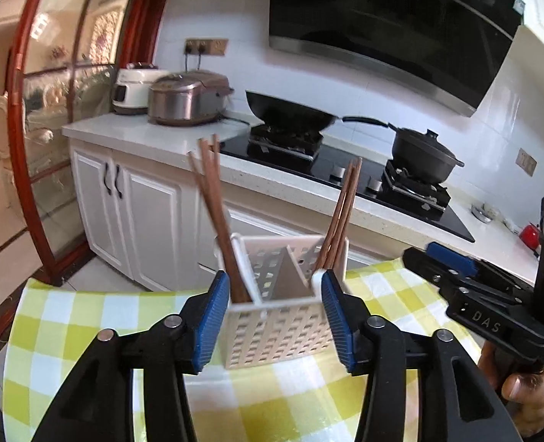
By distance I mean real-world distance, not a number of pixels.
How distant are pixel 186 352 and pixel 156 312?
267 millimetres

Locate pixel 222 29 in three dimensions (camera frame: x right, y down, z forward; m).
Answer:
(-0.245, -0.933, 0.850)

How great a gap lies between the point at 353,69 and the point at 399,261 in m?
0.799

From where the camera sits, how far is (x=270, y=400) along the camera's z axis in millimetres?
216

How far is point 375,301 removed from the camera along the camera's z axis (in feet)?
1.258

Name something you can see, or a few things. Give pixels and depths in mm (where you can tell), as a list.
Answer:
- wok (287, 114): 614 mm
- rice cooker (187, 100): 719 mm
- white perforated utensil holder (275, 334): 204 mm
- white kitchen counter (153, 135): 651 mm
- yellow-green checked cloth (61, 334)
- black pot (425, 154): 559 mm

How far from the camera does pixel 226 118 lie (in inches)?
39.09

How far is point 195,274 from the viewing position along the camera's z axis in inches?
31.07

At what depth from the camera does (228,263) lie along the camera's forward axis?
208 millimetres

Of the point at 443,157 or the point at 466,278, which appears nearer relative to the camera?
the point at 466,278

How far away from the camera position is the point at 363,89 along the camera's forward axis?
0.832 meters

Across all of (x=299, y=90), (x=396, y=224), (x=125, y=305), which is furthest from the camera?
(x=299, y=90)

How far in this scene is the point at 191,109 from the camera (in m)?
0.752

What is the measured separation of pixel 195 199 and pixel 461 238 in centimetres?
74.4

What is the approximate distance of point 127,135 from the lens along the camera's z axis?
625 millimetres

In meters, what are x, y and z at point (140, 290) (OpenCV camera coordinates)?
(-0.676, 0.355, 1.038)

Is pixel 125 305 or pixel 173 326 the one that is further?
pixel 125 305

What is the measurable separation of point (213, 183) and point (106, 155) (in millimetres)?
736
